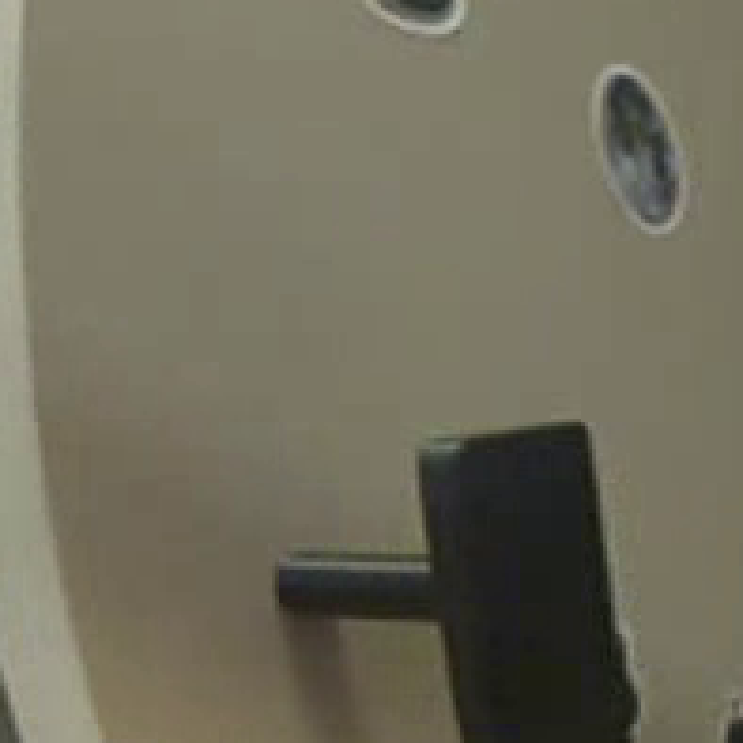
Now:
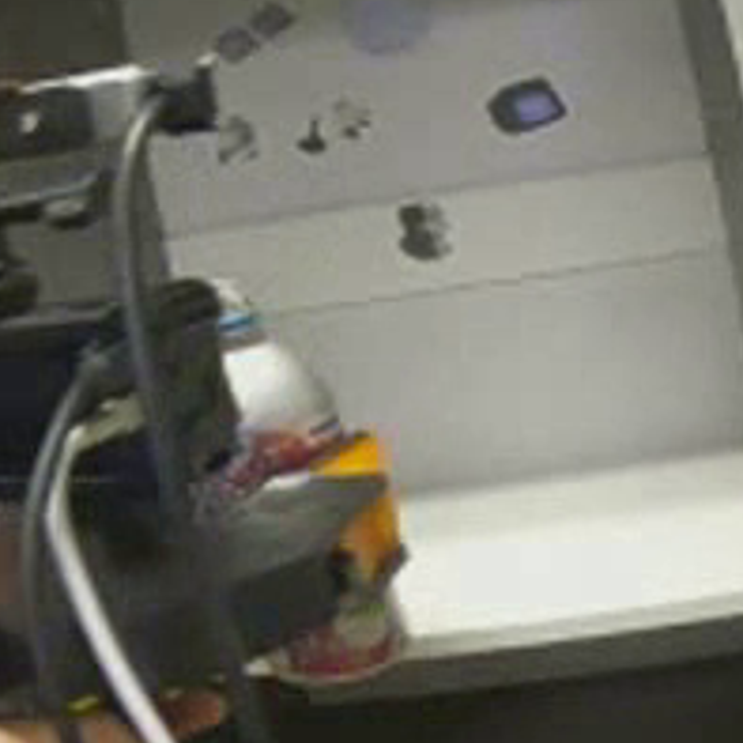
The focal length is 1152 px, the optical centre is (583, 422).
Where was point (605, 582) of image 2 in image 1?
out of view
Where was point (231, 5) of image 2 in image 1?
hidden
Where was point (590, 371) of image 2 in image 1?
hidden
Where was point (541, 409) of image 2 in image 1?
hidden
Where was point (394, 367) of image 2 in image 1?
hidden
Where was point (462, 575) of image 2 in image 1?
out of view
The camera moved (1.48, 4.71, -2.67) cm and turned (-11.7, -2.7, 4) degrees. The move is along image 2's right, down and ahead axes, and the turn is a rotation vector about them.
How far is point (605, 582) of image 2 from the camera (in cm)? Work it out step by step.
Same point in image 1: out of view, so can't triangulate
Estimated depth ≈ 63.7 cm
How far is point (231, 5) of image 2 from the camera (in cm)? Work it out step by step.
Same point in image 1: hidden, so can't triangulate
Estimated depth ≈ 81.1 cm
